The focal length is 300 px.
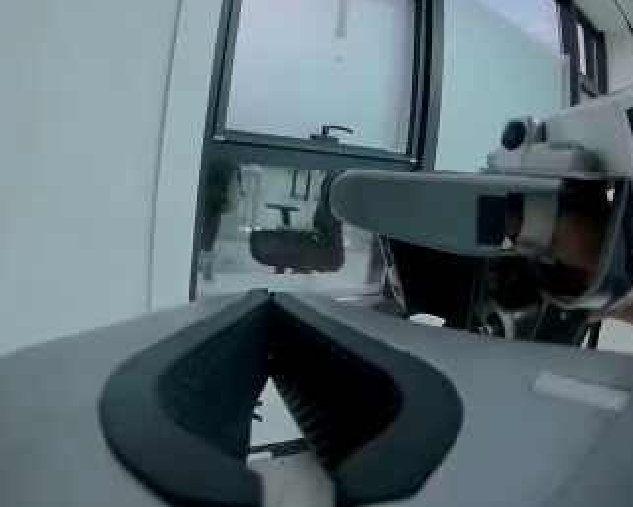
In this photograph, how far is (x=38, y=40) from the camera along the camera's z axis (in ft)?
1.182

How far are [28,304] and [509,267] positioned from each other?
92.0cm

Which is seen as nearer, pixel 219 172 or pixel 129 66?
pixel 129 66

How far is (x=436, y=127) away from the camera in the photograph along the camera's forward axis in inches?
45.93

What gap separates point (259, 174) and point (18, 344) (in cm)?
91.5

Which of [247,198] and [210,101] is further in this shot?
[247,198]

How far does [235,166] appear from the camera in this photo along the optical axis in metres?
0.979

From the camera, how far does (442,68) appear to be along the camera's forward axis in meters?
1.086

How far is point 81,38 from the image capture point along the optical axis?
40.4 cm

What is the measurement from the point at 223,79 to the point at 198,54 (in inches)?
12.18

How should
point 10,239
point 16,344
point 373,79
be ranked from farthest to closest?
point 373,79, point 16,344, point 10,239

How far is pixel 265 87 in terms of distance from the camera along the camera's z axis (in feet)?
2.888

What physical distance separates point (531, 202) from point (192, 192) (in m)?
0.643

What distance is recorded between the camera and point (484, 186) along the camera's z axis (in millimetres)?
113

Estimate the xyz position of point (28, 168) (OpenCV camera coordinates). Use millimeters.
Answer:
(-638, -138, 467)

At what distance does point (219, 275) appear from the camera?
112.1cm

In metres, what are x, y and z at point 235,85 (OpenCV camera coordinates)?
(-0.259, -0.538, 0.836)

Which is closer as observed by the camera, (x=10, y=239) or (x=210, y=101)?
(x=10, y=239)

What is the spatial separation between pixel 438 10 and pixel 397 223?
1.419m

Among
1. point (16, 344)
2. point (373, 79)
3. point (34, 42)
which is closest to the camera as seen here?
point (34, 42)

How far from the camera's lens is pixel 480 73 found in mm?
1290

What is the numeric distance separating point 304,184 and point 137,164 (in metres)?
0.663

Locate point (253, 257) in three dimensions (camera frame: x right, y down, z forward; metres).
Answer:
(-0.238, 0.021, 1.150)
